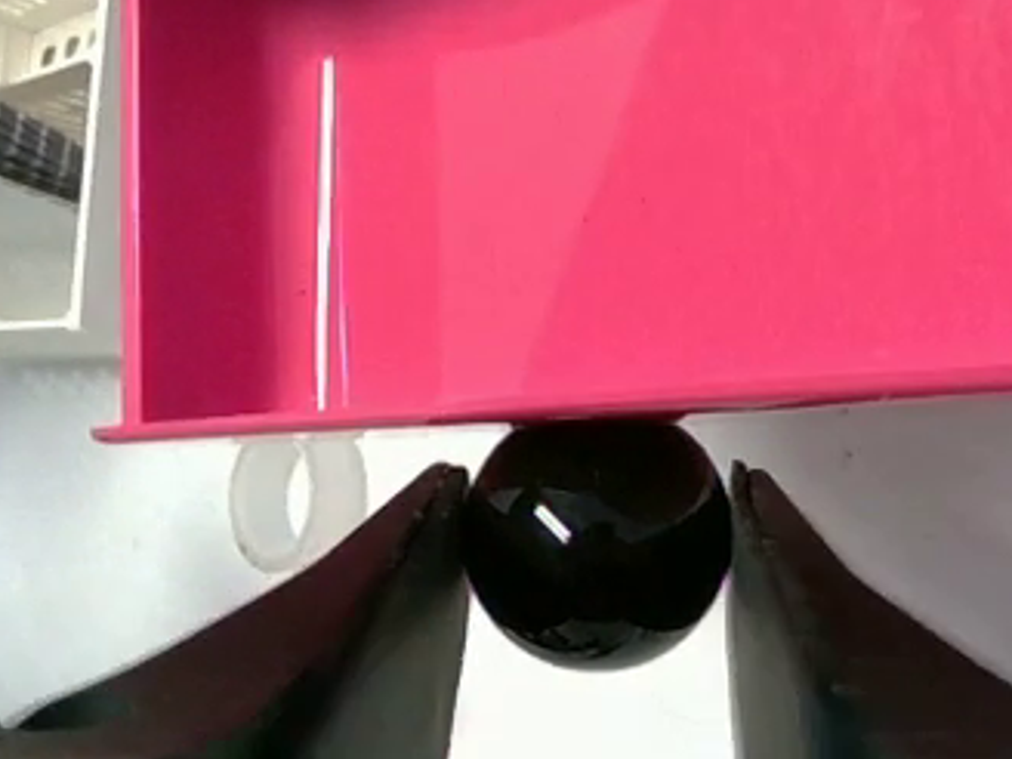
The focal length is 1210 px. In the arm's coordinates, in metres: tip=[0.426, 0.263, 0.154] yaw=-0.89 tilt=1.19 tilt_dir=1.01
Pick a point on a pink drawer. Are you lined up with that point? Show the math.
Pink drawer: pixel (775, 69)
Spot straight below the gripper: (600, 498)
Offset right in the image ≈ 0.022 m
Offset up in the image ≈ 0.053 m
Image right, in the arm's axes = (cos(yaw), sin(yaw)) = (cos(-0.89), sin(-0.89)) = (0.629, -0.777)
Image up, in the arm's axes = (-sin(yaw), cos(yaw)) = (0.777, 0.629)
Move = offset right · image right + offset up · image up = 0.022 · (0.629, -0.777) + 0.053 · (0.777, 0.629) = (0.055, 0.016) m
Target = tip + move = (0.426, 0.263) + (0.055, 0.016) = (0.481, 0.279) m
Distance to move = √(0.055² + 0.016²) = 0.057 m
Lined up (within 0.02 m)? 0.057 ≥ 0.02, so no
